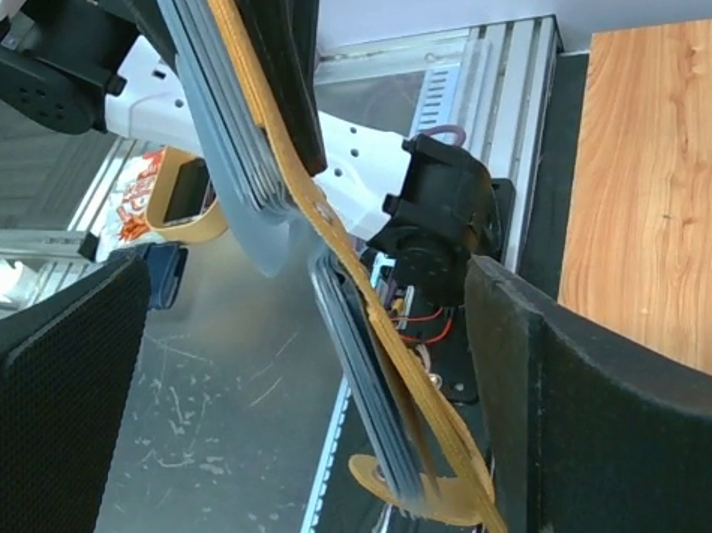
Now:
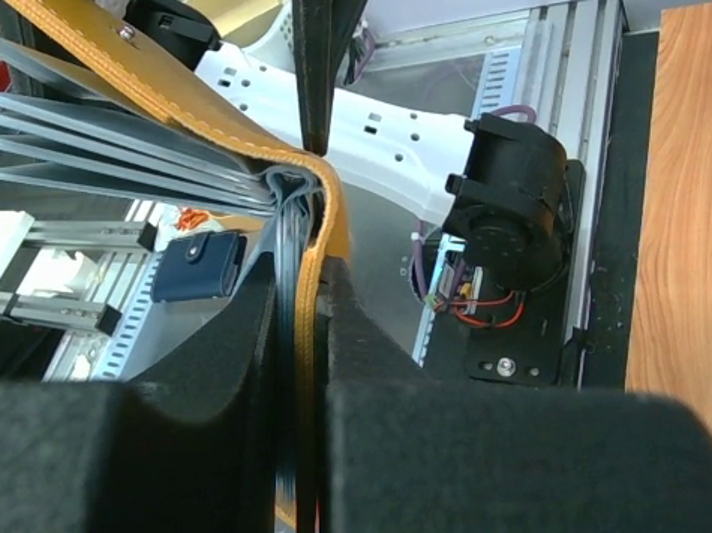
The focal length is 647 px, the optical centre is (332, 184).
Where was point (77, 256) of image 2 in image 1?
[17, 265]
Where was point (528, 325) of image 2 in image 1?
[455, 341]
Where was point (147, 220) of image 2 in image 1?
[89, 230]
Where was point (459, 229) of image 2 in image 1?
[387, 247]
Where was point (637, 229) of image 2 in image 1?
[562, 247]
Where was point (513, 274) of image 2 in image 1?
[442, 291]
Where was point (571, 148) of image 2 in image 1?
[502, 168]
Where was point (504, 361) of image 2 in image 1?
[432, 376]
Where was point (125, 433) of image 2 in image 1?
on the gripper
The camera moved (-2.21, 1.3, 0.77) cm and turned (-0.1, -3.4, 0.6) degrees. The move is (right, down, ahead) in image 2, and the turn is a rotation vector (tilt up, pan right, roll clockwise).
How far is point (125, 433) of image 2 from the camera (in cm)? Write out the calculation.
Match in image 1: it moves with the camera, so can't triangulate
Estimated depth ≈ 3.5 cm
